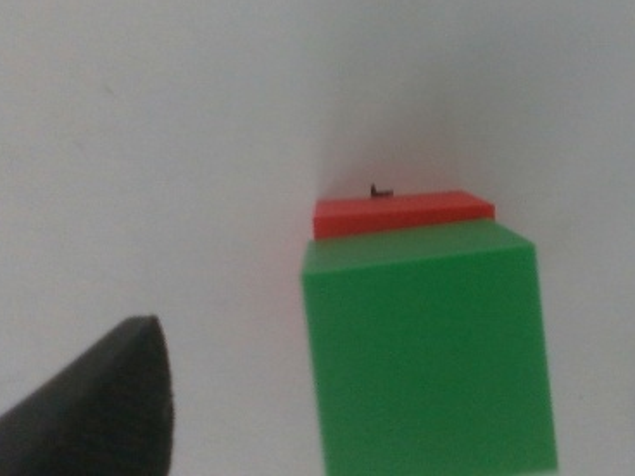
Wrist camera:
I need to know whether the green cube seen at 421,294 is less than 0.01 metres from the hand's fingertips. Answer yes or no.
No.
